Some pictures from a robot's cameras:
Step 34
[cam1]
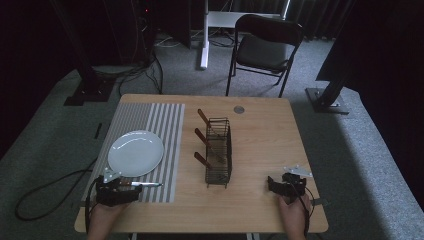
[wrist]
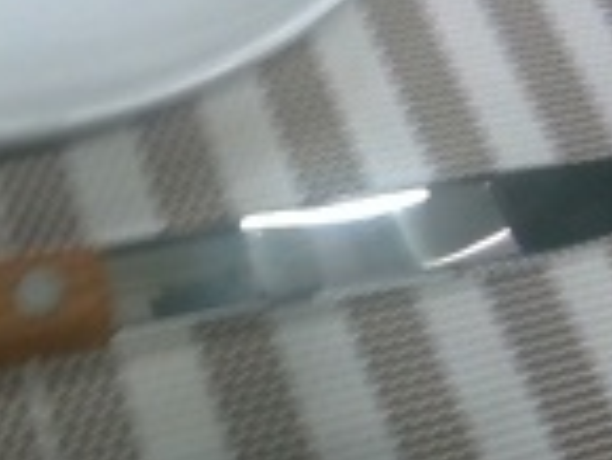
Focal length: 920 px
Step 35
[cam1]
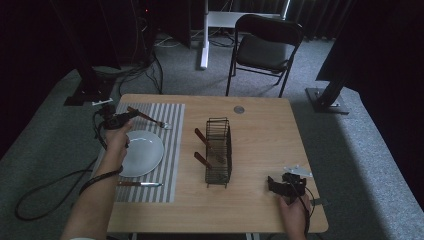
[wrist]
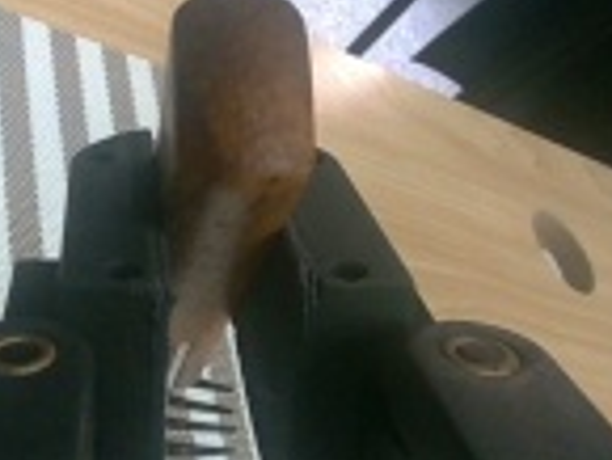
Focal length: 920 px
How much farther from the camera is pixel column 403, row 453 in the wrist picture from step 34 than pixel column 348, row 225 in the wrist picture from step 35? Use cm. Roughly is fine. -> 4 cm
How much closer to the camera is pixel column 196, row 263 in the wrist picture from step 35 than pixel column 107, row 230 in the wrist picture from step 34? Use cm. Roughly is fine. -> 4 cm
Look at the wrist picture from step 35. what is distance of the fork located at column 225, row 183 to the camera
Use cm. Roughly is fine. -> Approximately 8 cm
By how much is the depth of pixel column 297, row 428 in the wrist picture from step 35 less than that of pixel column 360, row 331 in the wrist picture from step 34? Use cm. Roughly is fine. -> 6 cm
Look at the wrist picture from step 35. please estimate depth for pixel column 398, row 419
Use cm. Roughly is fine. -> Approximately 7 cm
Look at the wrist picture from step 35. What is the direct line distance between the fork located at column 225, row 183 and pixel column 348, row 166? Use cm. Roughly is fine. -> Approximately 33 cm
